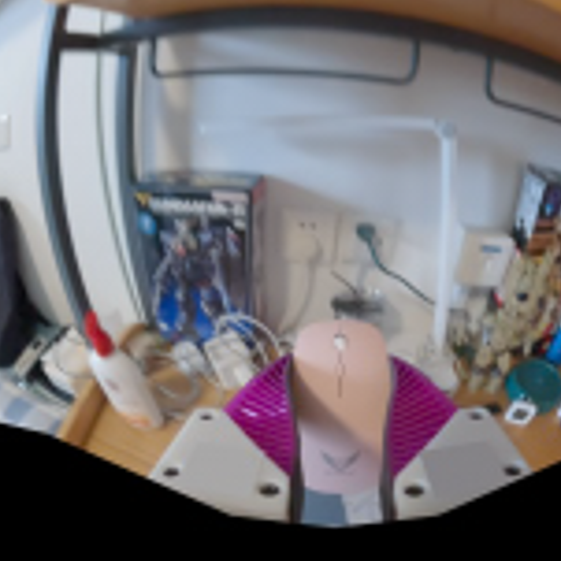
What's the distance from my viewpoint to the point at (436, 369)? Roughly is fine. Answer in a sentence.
The point at (436, 369) has a depth from the camera of 50 centimeters.
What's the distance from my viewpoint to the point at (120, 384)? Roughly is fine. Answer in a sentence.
The point at (120, 384) has a depth from the camera of 37 centimeters.
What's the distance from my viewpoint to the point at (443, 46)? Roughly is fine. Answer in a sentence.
The point at (443, 46) has a depth from the camera of 24 centimeters.
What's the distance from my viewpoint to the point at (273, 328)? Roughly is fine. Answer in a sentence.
The point at (273, 328) has a depth from the camera of 63 centimeters.
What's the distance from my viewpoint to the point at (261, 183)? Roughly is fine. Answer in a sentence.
The point at (261, 183) has a depth from the camera of 46 centimeters.
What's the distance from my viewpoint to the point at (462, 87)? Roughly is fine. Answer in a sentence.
The point at (462, 87) has a depth from the camera of 36 centimeters.
